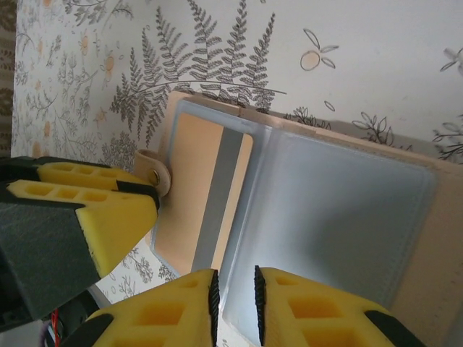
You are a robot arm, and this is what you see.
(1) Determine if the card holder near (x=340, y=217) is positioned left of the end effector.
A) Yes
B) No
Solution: B) No
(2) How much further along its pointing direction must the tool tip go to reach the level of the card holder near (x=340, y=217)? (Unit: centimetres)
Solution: 1.6 cm.
